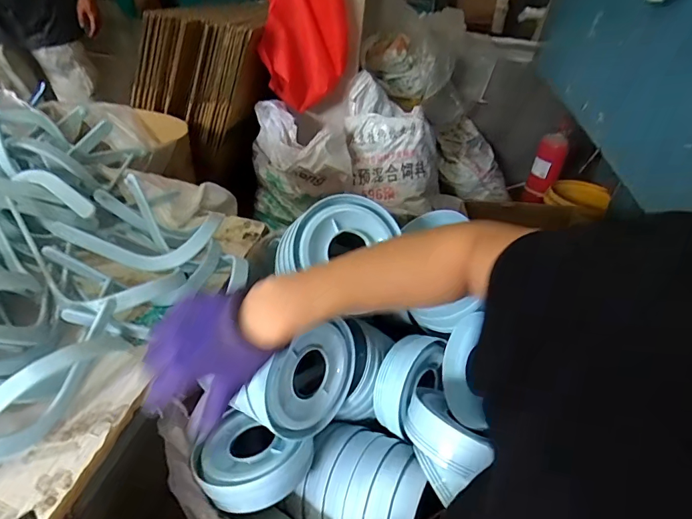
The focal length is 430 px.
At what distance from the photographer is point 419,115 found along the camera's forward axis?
4.872 ft

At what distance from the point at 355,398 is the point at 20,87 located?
1.754 metres

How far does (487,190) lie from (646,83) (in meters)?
1.070

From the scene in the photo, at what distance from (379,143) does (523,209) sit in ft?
1.908

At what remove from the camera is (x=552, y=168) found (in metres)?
1.890

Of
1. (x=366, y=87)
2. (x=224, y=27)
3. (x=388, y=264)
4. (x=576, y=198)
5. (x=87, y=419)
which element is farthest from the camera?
(x=576, y=198)

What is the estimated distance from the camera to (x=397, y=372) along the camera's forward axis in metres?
0.641

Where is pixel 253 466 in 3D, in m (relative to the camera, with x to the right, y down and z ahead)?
(-0.117, 0.262, 0.539)

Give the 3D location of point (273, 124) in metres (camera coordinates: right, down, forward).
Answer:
(-0.251, -0.472, 1.483)

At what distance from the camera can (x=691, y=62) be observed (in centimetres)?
76.2

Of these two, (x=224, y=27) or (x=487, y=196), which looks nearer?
(x=224, y=27)

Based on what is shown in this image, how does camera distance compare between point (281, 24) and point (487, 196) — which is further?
point (487, 196)

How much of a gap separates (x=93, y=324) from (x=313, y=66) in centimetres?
123.1

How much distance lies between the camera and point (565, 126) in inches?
73.00

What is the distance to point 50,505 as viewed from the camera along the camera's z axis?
1.280 feet

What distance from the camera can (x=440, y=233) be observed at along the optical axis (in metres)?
0.414

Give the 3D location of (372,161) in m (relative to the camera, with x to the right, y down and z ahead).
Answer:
(0.096, -0.349, 1.519)

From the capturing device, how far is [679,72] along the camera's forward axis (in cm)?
79.2

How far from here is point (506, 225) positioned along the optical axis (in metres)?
0.393

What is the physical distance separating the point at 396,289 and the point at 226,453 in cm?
34.6

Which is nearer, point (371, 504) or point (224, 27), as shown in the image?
point (371, 504)

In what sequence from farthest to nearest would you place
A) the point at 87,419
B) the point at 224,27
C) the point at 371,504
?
the point at 224,27 > the point at 371,504 > the point at 87,419

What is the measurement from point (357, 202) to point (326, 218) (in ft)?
0.168
